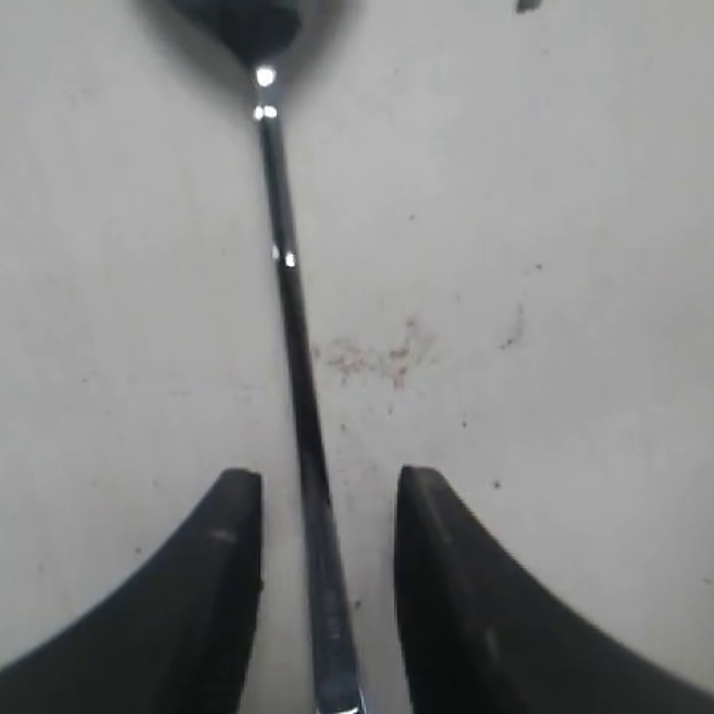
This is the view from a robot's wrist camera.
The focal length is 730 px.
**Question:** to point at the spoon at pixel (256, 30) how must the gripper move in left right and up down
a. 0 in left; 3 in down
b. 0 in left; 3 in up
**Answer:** b

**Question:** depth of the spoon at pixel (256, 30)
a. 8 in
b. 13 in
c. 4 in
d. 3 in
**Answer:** c

